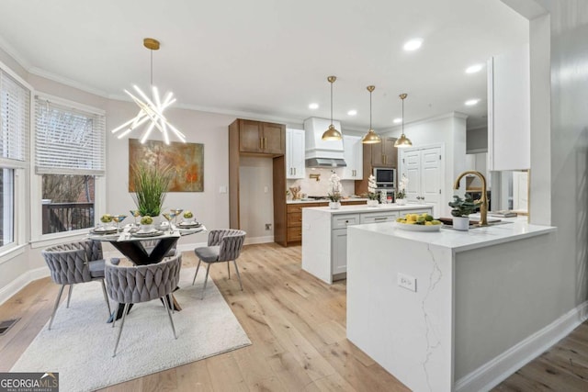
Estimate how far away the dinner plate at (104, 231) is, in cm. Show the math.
Endpoints: (90, 231), (118, 231)
Physical span ~ 25.7 cm
Apparent span = 118 - 90 = 28 px
Focal length ~ 260 px
Distance = focal length * physical span / apparent span = 260 * 25.7 / 28 = 238.6 cm
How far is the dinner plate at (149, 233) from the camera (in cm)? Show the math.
Endpoints: (131, 233), (164, 233)
Physical span ~ 29.2 cm
Apparent span = 164 - 131 = 33 px
Distance = focal length * physical span / apparent span = 260 * 29.2 / 33 = 230.1 cm
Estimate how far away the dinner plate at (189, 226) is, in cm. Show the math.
Endpoints: (177, 225), (201, 225)
Physical span ~ 25.6 cm
Apparent span = 201 - 177 = 24 px
Distance = focal length * physical span / apparent span = 260 * 25.6 / 24 = 277.3 cm
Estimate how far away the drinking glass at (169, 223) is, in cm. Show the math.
Endpoints: (165, 213), (174, 233)
Physical span ~ 23.5 cm
Apparent span = sqrt((174 - 165)**2 + (233 - 213)**2) = 22 px
Distance = focal length * physical span / apparent span = 260 * 23.5 / 22 = 277.7 cm
